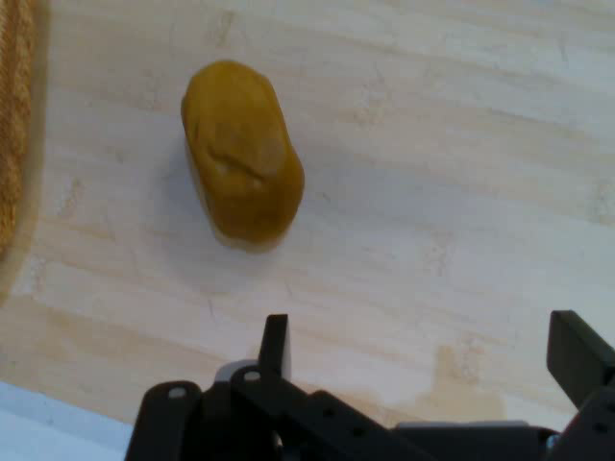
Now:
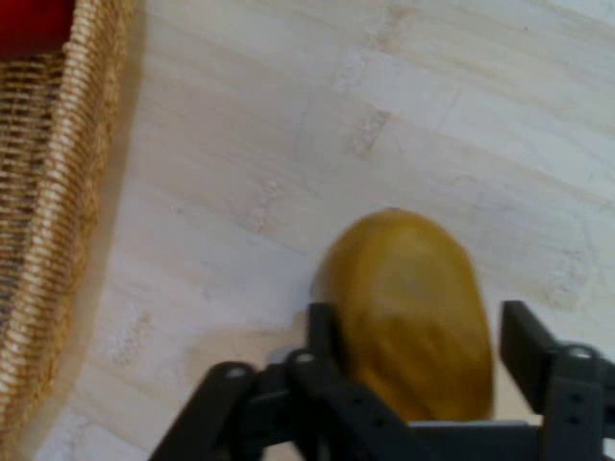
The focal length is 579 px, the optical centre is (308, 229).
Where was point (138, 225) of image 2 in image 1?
[62, 119]
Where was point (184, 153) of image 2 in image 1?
[88, 63]
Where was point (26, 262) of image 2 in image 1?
out of view
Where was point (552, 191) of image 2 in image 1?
[352, 47]
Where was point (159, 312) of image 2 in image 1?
[87, 176]
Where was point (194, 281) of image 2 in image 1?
[110, 151]
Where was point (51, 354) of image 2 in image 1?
[9, 196]
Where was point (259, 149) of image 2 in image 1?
[144, 52]
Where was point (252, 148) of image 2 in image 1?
[138, 52]
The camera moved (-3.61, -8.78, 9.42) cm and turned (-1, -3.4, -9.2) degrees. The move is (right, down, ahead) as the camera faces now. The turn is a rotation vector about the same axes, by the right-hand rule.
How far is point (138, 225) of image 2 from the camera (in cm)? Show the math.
Match in image 1: (62, 119)
Lens distortion: small
Corrected for the turn = (62, 119) rotated by (1, 3.4, 9.2) degrees = (122, 76)
Disparity in y = 76 - 225 = -149 px
Pixels from centre = 76 - 229 = -153 px
Depth = (focal length × move down - pixels from centre × move ahead) / disparity = (579 × (-8.78) - (-153) × 9.42) / (-149) = (-5083.62 - (-1441.26)) / (-149) = -3642.36 / (-149) = 24.4 cm
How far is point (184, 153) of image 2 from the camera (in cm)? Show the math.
Match in image 1: (88, 63)
Lens distortion: small
Corrected for the turn = (88, 63) rotated by (1, 3.4, 9.2) degrees = (155, 25)
Disparity in y = 25 - 153 = -128 px
Pixels from centre = 25 - 229 = -204 px
Depth = (focal length × move down - pixels from centre × move ahead) / disparity = (579 × (-8.78) - (-204) × 9.42) / (-128) = (-5083.62 - (-1921.68)) / (-128) = -3161.94 / (-128) = 24.7 cm
